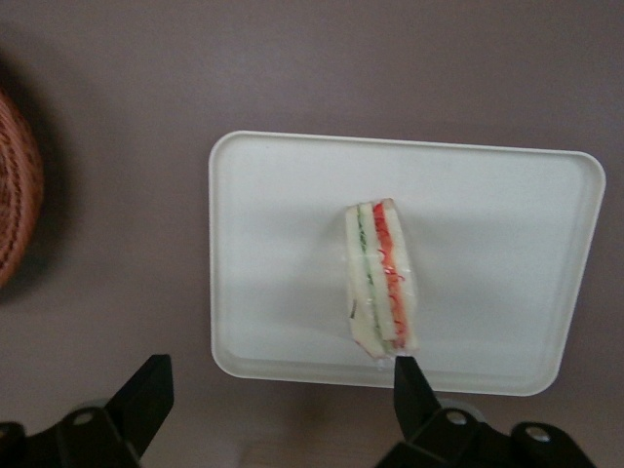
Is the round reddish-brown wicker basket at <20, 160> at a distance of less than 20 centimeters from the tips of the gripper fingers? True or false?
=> False.
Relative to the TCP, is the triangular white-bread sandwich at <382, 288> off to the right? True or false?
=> True.
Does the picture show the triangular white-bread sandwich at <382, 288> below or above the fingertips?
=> Above.
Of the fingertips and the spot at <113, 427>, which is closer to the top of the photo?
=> The fingertips.
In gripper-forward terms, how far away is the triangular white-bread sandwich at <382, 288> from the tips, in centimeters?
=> Approximately 16.9 centimeters.
